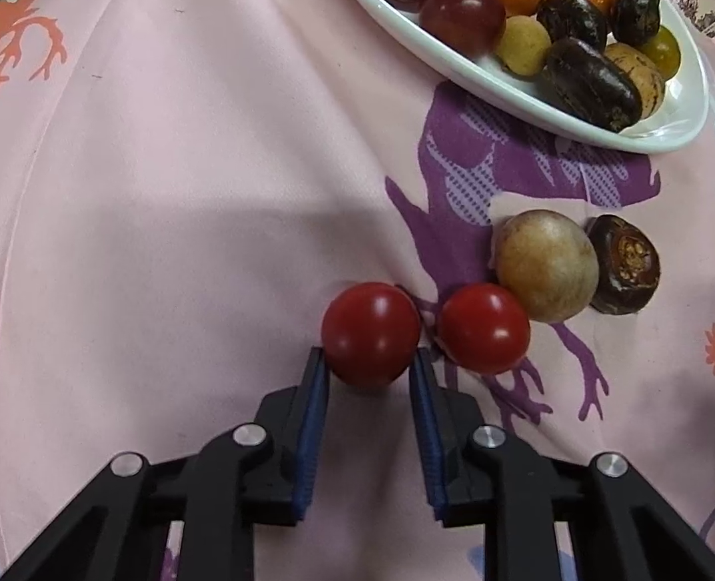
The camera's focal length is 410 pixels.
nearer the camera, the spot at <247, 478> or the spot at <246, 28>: the spot at <247, 478>
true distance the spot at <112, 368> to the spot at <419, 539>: 12.4 cm
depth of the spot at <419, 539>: 12.9 cm
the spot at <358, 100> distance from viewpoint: 15.5 cm
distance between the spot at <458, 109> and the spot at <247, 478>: 15.7 cm
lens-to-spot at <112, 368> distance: 12.3 cm
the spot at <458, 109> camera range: 15.9 cm
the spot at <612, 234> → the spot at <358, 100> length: 11.8 cm
